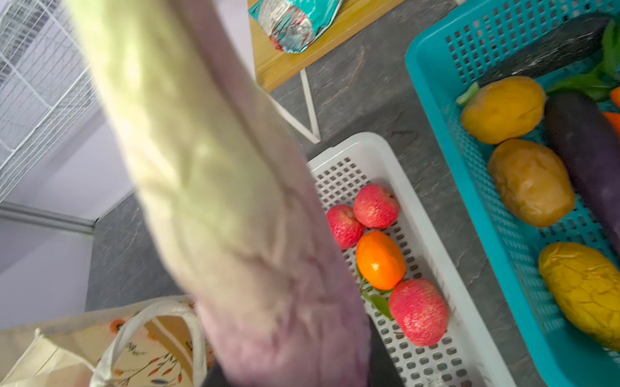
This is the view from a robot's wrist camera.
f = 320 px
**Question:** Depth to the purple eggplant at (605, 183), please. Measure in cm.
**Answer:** About 30 cm.

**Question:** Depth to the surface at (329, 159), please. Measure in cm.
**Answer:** About 39 cm.

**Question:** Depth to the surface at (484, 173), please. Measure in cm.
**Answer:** About 35 cm.

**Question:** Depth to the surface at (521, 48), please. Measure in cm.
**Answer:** About 37 cm.

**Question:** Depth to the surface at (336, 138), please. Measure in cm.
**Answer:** About 53 cm.

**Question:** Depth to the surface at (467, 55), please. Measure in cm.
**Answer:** About 38 cm.

